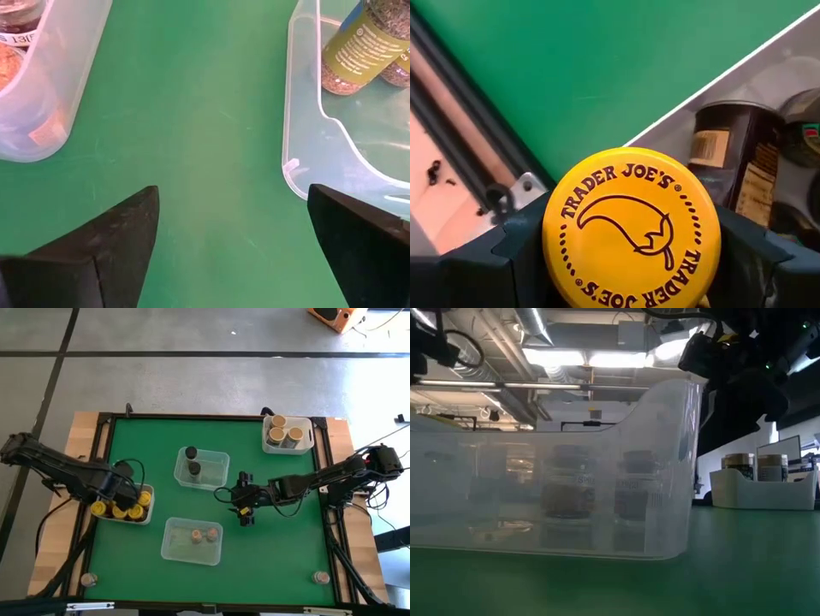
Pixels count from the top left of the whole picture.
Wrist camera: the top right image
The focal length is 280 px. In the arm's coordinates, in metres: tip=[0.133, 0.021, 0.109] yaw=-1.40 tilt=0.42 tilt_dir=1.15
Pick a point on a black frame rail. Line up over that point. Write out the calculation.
Black frame rail: pixel (438, 113)
Where the gripper would land: (654, 164)
Error right in the image ~ -0.212 m
Error up in the image ~ 0.043 m
Image right, in the arm's axes = (cos(yaw), sin(yaw)) = (cos(-1.40), sin(-1.40)) = (0.170, -0.985)
Image up, in the arm's axes = (-sin(yaw), cos(yaw)) = (0.985, 0.170)
Move = error right * image right + error up * image up = -0.212 * (0.170, -0.985) + 0.043 * (0.985, 0.170) = (0.006, 0.216) m
Target = tip + move = (0.133, 0.021) + (0.006, 0.216) = (0.139, 0.237) m
Length of the move = sqrt(0.006**2 + 0.216**2) = 0.216 m
Lined up before the move (within 0.02 m)? 0.216 >= 0.02, so no
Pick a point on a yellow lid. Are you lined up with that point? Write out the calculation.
Yellow lid: pixel (630, 230)
Where the gripper would land: (654, 164)
Error right in the image ~ 0.015 m (measured parallel to the ground, though from here the point appears left of the landing spot)
Error up in the image ~ 0.005 m (measured parallel to the ground, though from here the point appears below the landing spot)
Image right, in the arm's axes = (cos(yaw), sin(yaw)) = (cos(-1.40), sin(-1.40)) = (0.170, -0.985)
Image up, in the arm's axes = (-sin(yaw), cos(yaw)) = (0.985, 0.170)
Move = error right * image right + error up * image up = 0.015 * (0.170, -0.985) + 0.005 * (0.985, 0.170) = (0.007, -0.014) m
Target = tip + move = (0.133, 0.021) + (0.007, -0.014) = (0.140, 0.007) m
Length of the move = sqrt(0.007**2 + (-0.014)**2) = 0.016 m
Lined up (within 0.02 m)? 0.016 < 0.02, so yes
